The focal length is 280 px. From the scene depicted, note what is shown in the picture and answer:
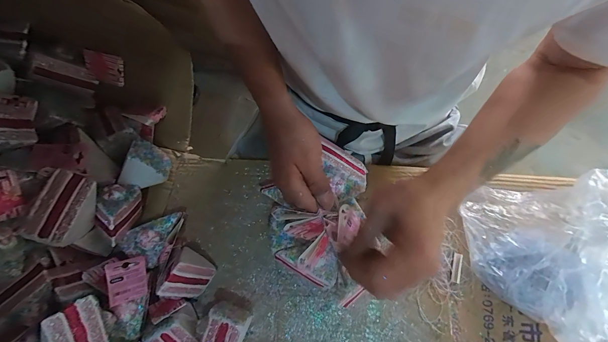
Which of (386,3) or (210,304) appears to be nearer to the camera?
(386,3)

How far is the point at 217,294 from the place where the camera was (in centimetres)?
44.3

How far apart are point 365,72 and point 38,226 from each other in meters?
0.42

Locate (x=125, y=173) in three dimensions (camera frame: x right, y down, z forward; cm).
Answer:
(-26.5, 0.3, 41.8)

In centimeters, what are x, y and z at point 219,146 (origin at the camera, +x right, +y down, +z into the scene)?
(-35.0, -10.1, 116.2)

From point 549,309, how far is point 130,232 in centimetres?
59.9

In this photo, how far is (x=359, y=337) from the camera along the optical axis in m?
0.42

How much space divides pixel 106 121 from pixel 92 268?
8.84 inches

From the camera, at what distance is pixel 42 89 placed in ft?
1.30

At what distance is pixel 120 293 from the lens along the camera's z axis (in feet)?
1.23

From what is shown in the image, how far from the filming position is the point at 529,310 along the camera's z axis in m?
0.41

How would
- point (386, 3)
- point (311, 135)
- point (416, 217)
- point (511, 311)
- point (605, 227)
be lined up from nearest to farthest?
point (386, 3)
point (416, 217)
point (311, 135)
point (605, 227)
point (511, 311)

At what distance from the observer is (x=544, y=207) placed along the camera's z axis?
0.42 m

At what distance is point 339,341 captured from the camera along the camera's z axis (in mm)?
423

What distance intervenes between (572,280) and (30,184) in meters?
0.72

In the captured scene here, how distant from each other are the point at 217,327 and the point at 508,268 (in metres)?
0.43

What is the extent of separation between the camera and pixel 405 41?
0.792 feet

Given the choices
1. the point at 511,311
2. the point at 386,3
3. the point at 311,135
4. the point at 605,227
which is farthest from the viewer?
the point at 511,311

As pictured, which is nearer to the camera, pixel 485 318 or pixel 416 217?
pixel 416 217

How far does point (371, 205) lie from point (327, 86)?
0.732 ft

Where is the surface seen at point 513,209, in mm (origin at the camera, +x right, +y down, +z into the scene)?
(329, 61, 442)

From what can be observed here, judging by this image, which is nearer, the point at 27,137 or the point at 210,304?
the point at 27,137

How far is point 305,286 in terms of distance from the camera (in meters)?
0.44
